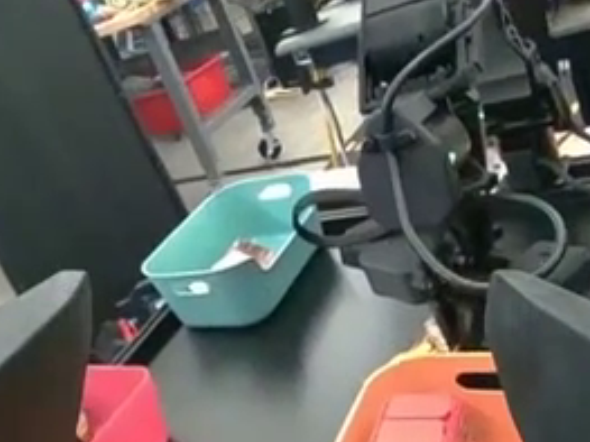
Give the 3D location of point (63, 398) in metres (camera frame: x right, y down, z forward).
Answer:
(-0.030, 0.023, 0.093)

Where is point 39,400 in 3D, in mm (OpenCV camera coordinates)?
(-30, 21, 84)

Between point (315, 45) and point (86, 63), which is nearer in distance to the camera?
point (315, 45)

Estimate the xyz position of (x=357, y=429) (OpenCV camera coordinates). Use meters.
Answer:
(0.037, 0.127, 0.460)

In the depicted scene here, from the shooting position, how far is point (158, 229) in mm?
2155

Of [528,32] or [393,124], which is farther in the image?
[528,32]

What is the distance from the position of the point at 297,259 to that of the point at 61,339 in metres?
0.708

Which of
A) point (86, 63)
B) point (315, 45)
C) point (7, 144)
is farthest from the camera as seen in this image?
point (86, 63)

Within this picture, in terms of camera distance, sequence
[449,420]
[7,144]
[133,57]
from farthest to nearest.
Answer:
[133,57] > [7,144] > [449,420]

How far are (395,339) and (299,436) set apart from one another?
0.125 metres

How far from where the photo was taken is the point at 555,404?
0.094 meters

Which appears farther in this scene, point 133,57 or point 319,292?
point 133,57

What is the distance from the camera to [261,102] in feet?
12.875

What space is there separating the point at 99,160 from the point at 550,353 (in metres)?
2.005

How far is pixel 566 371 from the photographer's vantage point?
0.091 m

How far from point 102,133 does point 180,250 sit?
1280mm

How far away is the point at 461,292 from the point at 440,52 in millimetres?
161

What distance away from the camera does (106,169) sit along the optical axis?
202.2cm

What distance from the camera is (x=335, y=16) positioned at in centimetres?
127.8

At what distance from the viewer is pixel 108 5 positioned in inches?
126.06

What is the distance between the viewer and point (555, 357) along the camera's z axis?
3.67 inches

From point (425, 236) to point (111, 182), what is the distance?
165.2cm

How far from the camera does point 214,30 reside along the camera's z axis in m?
3.765
